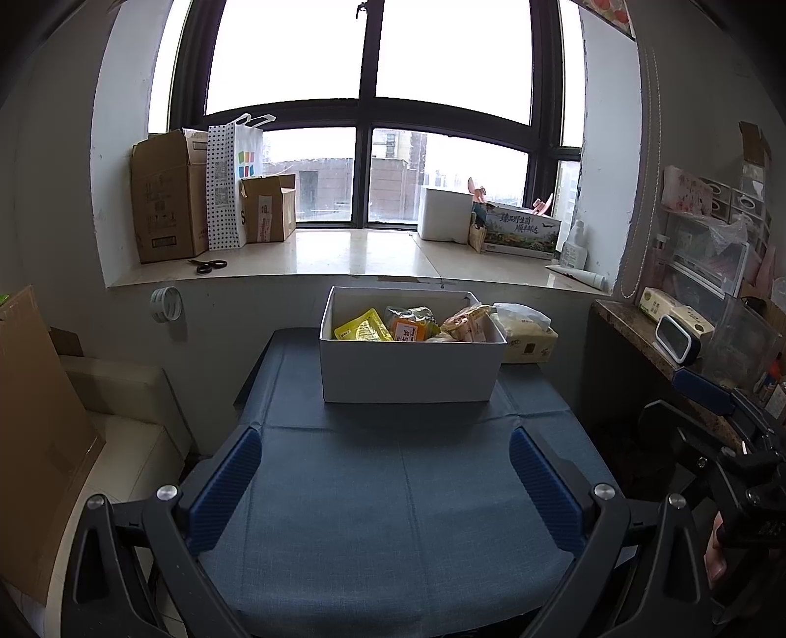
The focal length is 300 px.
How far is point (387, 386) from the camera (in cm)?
46.8
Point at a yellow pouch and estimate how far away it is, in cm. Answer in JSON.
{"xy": [364, 329], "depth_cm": 54.3}
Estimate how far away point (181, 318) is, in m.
0.632
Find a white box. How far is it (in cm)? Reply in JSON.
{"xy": [358, 371], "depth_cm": 44.8}
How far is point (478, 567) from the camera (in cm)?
25.5
